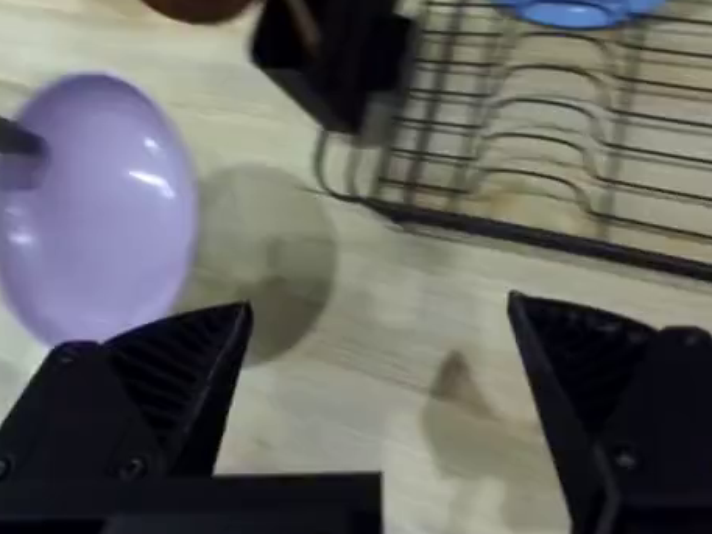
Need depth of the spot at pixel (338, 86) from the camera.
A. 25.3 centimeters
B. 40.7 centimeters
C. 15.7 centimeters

B. 40.7 centimeters

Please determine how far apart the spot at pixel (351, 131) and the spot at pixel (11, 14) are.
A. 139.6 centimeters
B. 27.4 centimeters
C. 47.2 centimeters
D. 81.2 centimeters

C. 47.2 centimeters

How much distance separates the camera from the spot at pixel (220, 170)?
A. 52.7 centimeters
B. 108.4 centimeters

A. 52.7 centimeters

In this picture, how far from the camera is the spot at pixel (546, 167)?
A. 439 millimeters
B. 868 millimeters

A. 439 millimeters

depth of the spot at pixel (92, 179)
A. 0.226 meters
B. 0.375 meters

B. 0.375 meters

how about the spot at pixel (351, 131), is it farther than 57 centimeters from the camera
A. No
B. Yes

A. No

